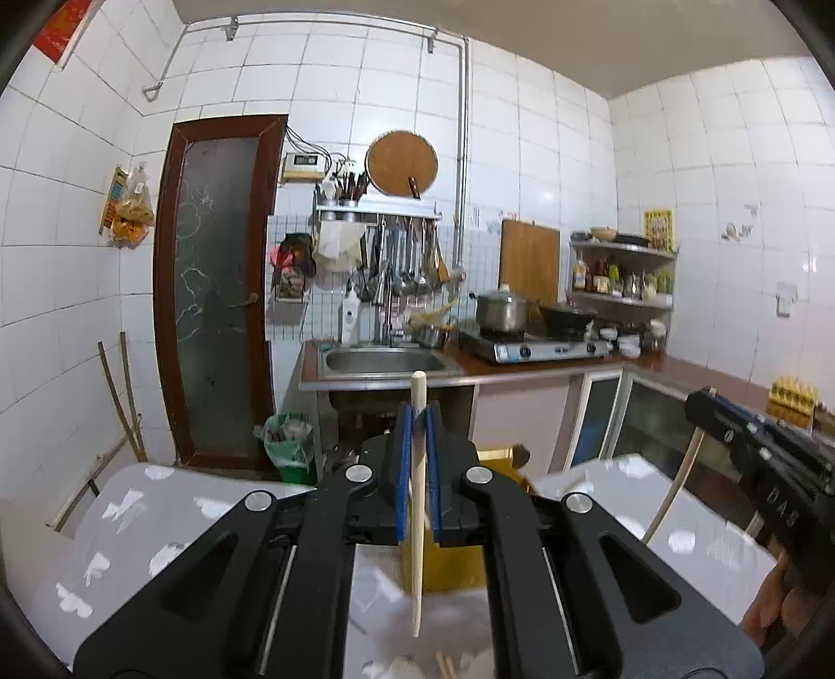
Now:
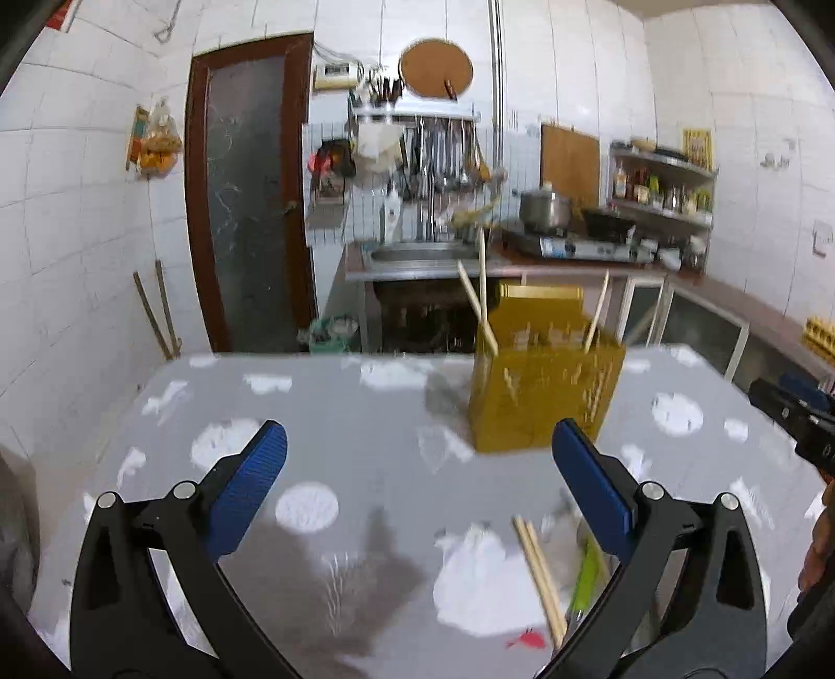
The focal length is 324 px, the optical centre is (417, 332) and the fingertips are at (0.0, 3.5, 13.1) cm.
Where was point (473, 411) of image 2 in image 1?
[404, 555]
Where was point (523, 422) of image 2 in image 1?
[454, 565]
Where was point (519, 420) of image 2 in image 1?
[449, 563]
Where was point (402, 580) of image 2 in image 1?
out of view
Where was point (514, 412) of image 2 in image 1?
[444, 557]
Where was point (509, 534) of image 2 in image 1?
[429, 666]
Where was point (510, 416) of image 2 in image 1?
[440, 560]
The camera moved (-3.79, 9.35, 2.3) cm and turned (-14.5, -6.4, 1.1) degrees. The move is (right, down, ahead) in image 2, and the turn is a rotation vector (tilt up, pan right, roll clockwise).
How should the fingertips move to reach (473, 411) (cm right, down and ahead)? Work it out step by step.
In image 1: (404, 555)
Lens distortion: too large to triangulate
Estimated depth ≈ 36.2 cm
Right of the camera ≈ 6.4 cm
Down from the camera ≈ 9.1 cm
From the fingertips = (right, down, depth) − fingertips = (6.4, 9.1, 36.2) − (0.0, 3.5, 13.1) = (6.4, 5.6, 23.1) cm
Between the fingers? no
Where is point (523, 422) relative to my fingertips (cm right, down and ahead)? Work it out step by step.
In image 1: (454, 565)
Lens distortion: too large to triangulate
Estimated depth ≈ 31.2 cm
Right of the camera ≈ 10.9 cm
Down from the camera ≈ 9.2 cm
From the fingertips = (right, down, depth) − fingertips = (10.9, 9.2, 31.2) − (0.0, 3.5, 13.1) = (10.9, 5.7, 18.1) cm
Between the fingers? no
